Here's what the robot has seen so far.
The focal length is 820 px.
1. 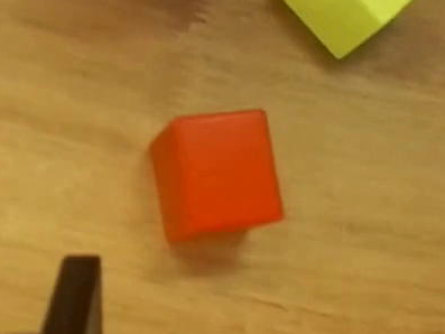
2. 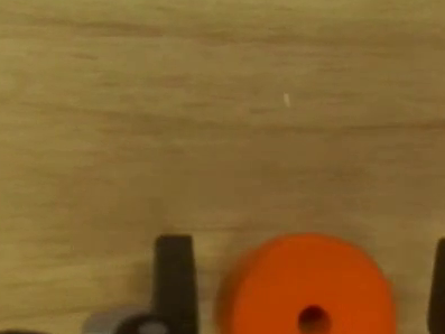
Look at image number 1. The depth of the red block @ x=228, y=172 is 229 millimeters.
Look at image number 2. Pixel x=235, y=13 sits 180 millimeters from the camera.
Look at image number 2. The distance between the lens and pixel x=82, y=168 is 171 millimeters.
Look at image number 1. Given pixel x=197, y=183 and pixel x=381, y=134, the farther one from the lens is pixel x=381, y=134.
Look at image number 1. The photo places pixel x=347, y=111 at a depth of 280 millimeters.
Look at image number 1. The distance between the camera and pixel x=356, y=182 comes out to 276 millimeters.
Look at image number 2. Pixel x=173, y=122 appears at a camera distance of 176 millimeters.
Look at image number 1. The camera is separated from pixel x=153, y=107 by 261 millimeters.
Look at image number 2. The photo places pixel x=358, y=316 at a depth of 172 millimeters.
